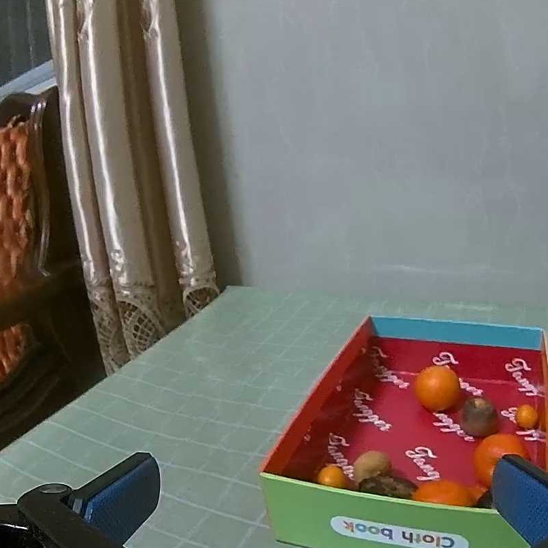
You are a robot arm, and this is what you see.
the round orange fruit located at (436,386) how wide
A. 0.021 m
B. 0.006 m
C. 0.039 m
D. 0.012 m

C

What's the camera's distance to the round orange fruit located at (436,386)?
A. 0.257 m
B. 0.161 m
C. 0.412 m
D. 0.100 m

C

